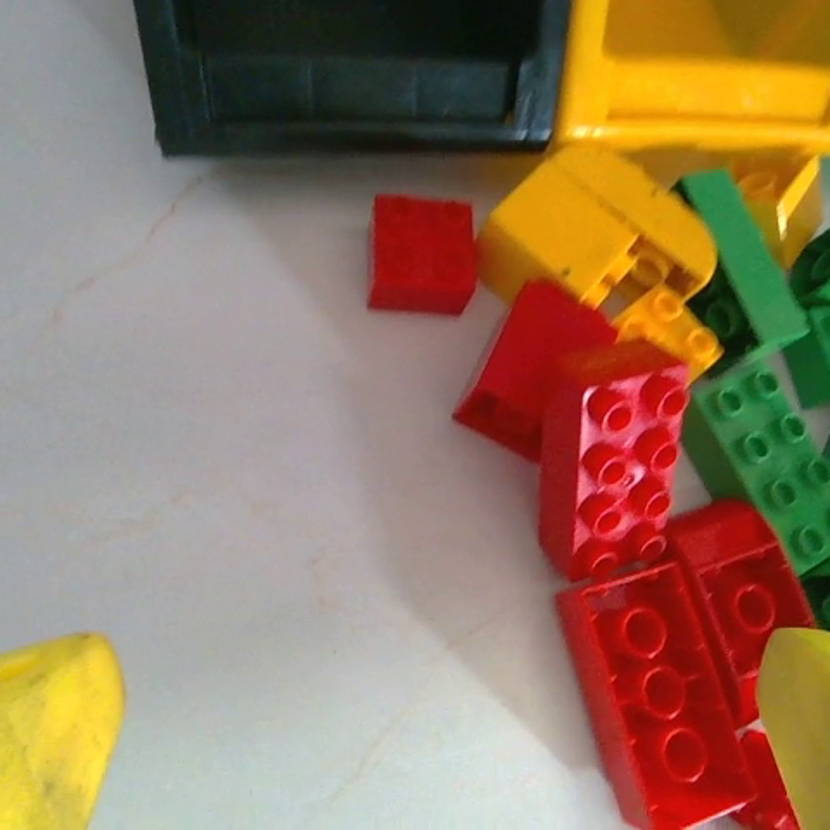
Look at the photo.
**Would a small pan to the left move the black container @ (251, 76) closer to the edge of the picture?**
No.

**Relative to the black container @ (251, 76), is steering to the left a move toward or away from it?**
Toward.

